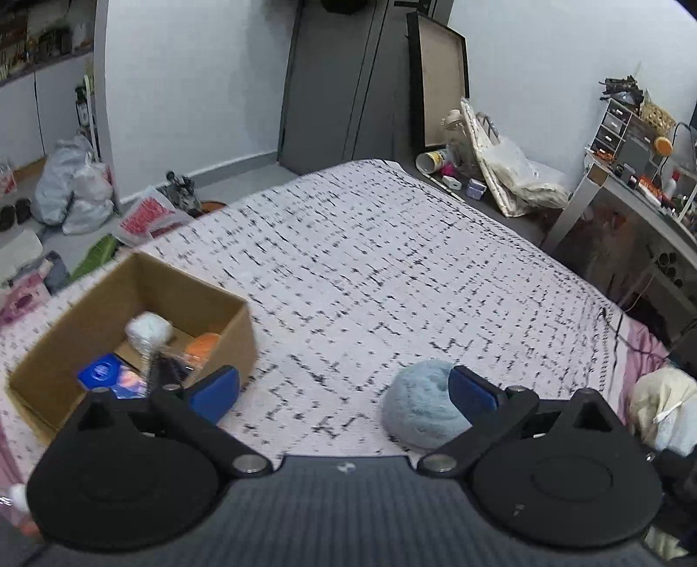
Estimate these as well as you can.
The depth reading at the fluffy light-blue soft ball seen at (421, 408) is 240 millimetres.
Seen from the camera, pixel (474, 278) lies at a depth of 478 millimetres.
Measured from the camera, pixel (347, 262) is 449 millimetres away.
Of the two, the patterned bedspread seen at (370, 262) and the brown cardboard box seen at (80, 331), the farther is the patterned bedspread.
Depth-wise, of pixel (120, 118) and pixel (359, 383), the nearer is pixel (359, 383).
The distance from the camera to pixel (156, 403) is 79 millimetres.
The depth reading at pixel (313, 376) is 322 millimetres.
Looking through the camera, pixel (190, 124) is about 1156 millimetres away.
